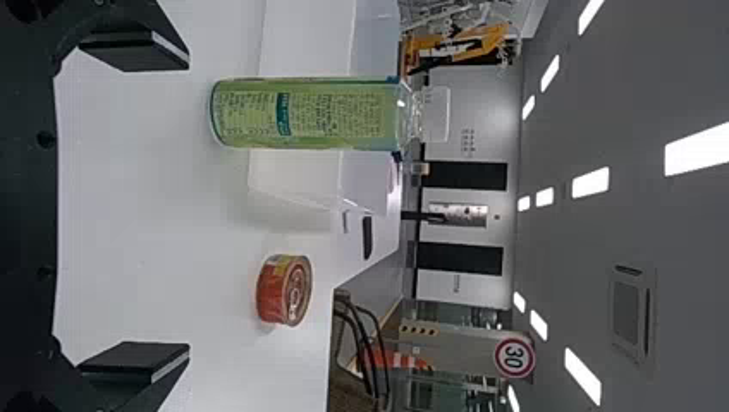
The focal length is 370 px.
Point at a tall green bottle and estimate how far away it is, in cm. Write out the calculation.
Location: (306, 112)
Edge pixels: (307, 78), (307, 148)
Apparent size = 148 - 78 = 70 px
Physical size ≈ 4.9 cm
Distance from the camera = focal length × physical size / apparent size = 370 × 4.9 / 70 = 25.9 cm
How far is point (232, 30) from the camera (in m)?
0.301
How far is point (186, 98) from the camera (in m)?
0.253
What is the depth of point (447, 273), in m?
6.649
